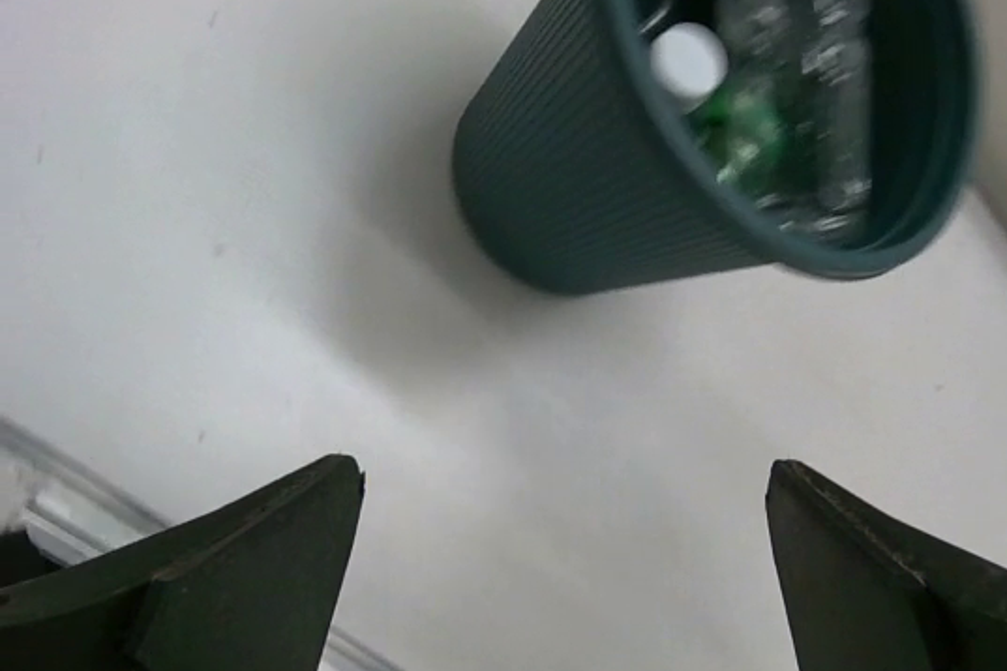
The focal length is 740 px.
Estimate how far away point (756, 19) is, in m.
0.324
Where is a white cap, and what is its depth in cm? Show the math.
Pixel: (689, 60)
Opposite edges: (665, 33), (713, 88)
Size in the image = √((713 - 665)² + (88 - 33)²) = 73 px
Real size ≈ 2.9 cm
Distance = focal length · real size / size in the image = 740 · 2.9 / 73 = 29.4 cm
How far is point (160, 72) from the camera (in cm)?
40.6
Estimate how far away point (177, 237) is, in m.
0.404
